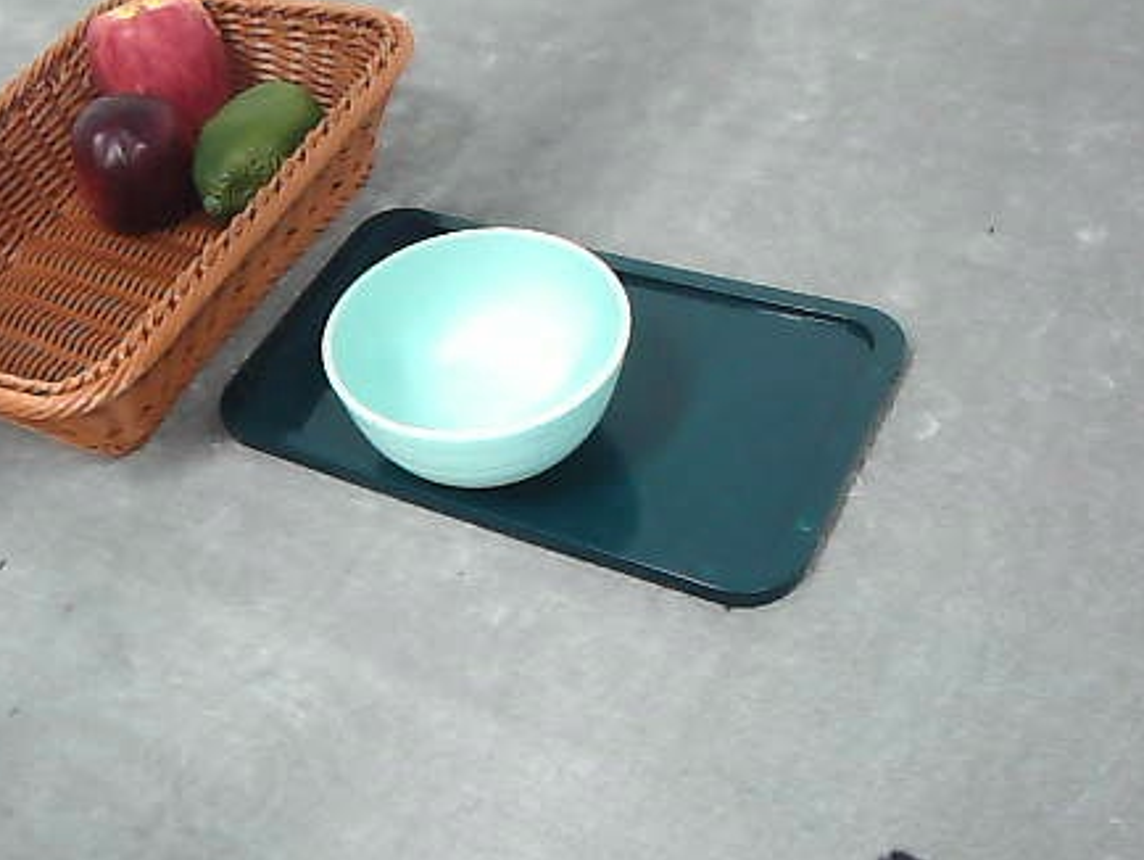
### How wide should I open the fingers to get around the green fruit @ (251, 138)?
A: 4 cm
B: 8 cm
A

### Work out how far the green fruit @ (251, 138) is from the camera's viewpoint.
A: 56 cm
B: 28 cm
A

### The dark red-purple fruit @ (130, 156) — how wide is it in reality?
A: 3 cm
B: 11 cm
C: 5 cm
C

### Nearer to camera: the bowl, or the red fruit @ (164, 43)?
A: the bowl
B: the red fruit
A

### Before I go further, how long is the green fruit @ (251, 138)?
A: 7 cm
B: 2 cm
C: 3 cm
A

